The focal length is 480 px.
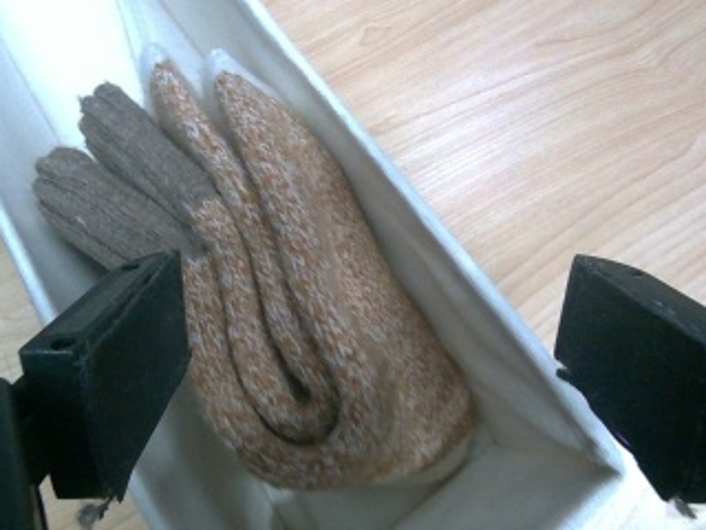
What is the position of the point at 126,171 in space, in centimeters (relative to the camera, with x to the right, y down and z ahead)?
(-7.2, -3.0, 14.9)

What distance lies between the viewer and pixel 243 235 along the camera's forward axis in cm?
13.8

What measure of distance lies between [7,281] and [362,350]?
8.15 inches

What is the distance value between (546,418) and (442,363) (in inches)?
1.73

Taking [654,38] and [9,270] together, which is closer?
[9,270]

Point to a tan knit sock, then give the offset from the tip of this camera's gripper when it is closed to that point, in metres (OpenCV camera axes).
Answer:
(303, 332), offset (-0.017, 0.011, 0.015)

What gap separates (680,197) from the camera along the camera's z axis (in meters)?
0.258

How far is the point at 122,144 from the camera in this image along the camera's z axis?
14.9 cm

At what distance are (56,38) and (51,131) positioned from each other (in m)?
0.070

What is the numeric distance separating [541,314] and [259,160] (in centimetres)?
16.3

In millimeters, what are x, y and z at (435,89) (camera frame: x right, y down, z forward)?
(47, -100, 277)

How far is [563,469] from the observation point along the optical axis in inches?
5.16

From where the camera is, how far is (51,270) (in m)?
0.142

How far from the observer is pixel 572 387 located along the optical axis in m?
0.102

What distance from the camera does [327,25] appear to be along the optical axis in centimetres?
29.0

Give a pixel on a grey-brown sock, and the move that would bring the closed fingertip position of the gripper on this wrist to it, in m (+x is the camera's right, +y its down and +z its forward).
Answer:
[109,175], offset (-0.083, -0.036, 0.037)

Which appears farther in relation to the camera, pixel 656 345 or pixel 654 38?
pixel 654 38

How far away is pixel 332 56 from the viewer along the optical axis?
282 mm

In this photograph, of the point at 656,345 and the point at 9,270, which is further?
the point at 9,270
